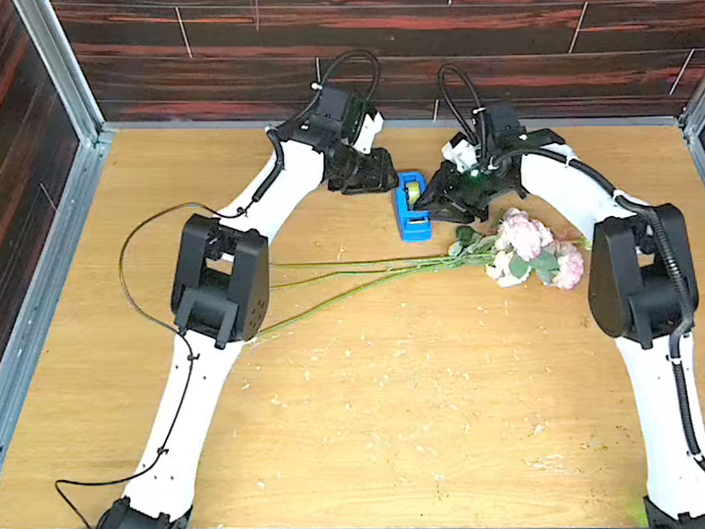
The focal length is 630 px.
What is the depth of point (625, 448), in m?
0.85
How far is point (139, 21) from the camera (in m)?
1.05
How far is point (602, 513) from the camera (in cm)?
79.5
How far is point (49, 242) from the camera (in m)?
1.11
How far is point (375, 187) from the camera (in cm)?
95.2
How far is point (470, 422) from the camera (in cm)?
86.4
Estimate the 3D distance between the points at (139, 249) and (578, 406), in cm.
63.0
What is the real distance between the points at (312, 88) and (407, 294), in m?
0.35
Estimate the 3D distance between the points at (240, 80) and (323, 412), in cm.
60.2
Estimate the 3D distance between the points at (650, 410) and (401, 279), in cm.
42.2
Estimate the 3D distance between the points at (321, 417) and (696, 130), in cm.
91.5
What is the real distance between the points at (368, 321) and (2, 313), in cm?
56.2
